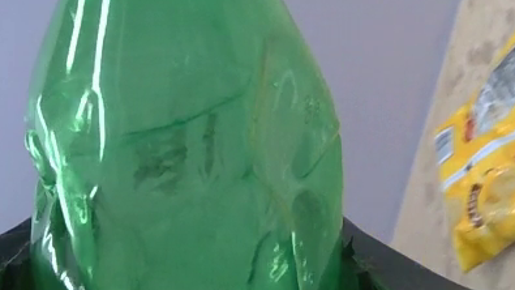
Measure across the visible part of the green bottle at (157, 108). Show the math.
Real span ~ 4.9 cm
Edges: (29, 108), (333, 108)
Span in the image = 333 - 29 = 304 px
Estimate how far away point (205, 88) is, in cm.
6.8
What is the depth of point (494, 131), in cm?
45.9
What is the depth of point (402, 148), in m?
0.67
